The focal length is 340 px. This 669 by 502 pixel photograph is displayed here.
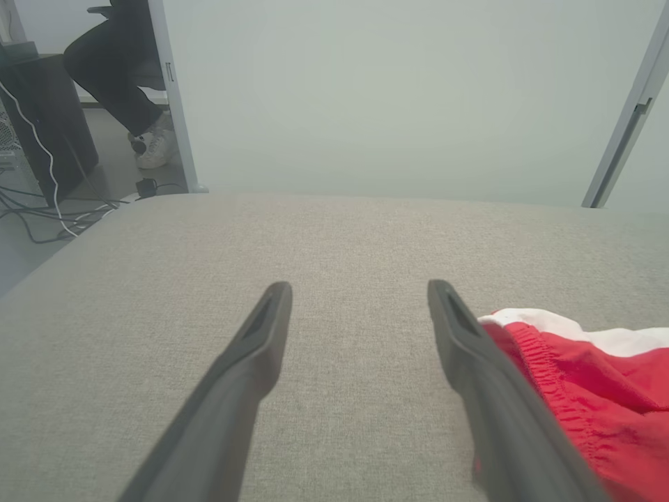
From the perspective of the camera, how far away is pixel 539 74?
68.3cm

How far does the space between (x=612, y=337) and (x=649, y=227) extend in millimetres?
334

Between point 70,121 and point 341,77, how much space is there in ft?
4.599

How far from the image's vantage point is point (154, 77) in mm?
1654

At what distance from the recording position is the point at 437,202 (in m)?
0.518

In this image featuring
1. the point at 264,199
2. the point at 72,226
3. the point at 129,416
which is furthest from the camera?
the point at 72,226

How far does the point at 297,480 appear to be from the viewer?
0.651 ft

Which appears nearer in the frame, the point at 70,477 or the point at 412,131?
the point at 70,477

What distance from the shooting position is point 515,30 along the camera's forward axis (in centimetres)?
64.8

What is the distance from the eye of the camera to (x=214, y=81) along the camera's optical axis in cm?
75.2

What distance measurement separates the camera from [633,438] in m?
0.163

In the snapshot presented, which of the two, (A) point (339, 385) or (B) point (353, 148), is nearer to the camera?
(A) point (339, 385)

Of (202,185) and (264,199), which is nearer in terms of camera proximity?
(264,199)

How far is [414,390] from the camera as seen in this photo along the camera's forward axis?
23.8cm

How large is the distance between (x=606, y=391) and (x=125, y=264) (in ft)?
1.423

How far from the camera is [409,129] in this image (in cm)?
76.8

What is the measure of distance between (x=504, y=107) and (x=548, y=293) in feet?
1.860

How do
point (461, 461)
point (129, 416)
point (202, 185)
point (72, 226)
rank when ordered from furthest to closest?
point (72, 226)
point (202, 185)
point (129, 416)
point (461, 461)

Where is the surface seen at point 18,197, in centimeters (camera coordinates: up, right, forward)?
(19.5, -115.4, 131.4)

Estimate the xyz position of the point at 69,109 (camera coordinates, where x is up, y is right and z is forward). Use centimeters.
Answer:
(59.9, -111.7, 152.5)

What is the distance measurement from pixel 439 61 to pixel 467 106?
0.112 metres

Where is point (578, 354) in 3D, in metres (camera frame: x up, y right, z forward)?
(-0.064, 0.151, 0.195)

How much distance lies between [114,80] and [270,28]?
4.078 feet
